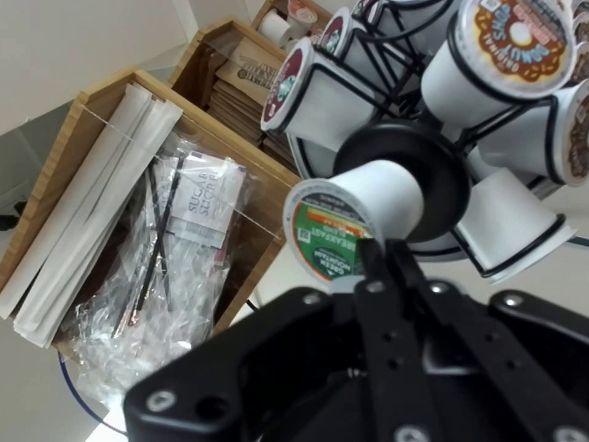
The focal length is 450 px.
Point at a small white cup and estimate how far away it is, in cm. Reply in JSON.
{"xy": [506, 223], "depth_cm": 21.7}
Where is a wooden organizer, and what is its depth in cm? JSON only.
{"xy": [102, 102], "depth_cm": 31.0}
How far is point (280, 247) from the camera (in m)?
0.291
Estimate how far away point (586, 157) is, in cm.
21.5
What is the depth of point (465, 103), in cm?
18.7
